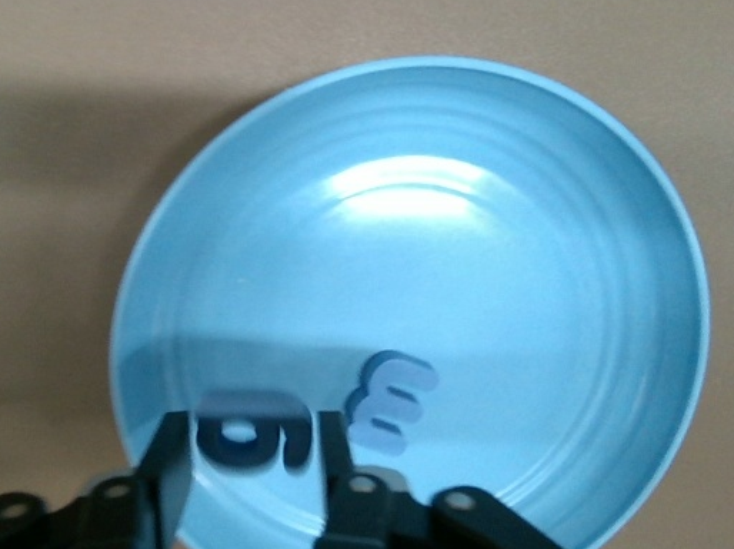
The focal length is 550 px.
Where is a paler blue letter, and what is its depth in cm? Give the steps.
Location: (390, 402)
Opposite edges: (368, 448), (407, 355)
Size in pixels = √((407 - 368)² + (448 - 355)²) = 101 px
Physical size ≈ 3.8 cm
Depth = focal length · physical size / size in pixels = 550 · 3.8 / 101 = 20.7 cm
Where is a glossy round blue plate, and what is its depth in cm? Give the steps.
Location: (431, 308)
Opposite edges: (144, 227), (708, 347)
Size in pixels = √((708 - 144)² + (347 - 227)²) = 577 px
Physical size ≈ 18.4 cm
Depth = focal length · physical size / size in pixels = 550 · 18.4 / 577 = 17.5 cm
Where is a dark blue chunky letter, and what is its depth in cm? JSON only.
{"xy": [246, 435], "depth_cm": 16.2}
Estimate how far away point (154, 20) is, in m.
0.176
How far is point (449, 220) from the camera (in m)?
0.188
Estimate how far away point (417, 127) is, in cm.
17.7
